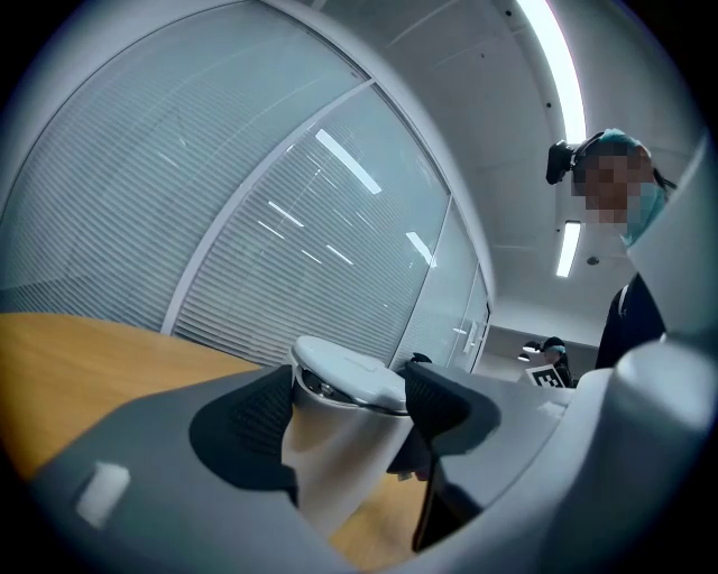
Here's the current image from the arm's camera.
How far apart, point to point, are the surface at (356, 225) and the surface at (347, 333)? In inches, please. Around 20.2 inches, point to point.
From the camera, how far is the surface at (355, 227)? In inches, please. The surface at (355, 227) sits about 29.7 inches away.
The surface at (484, 246) or the surface at (347, 333): which one is nearer the camera? The surface at (347, 333) is closest.
What's the z-distance of the surface at (371, 159) from the camera? In inches, please. Roughly 30.2 inches.
Could you estimate how far the surface at (263, 255) is from the camera? In inches, please. 21.2 inches.
Check: the surface at (356, 225) nearer than 10 inches to camera? Nope
please estimate depth for the surface at (327, 213)
In inches, please. The surface at (327, 213) sits about 26.2 inches away.
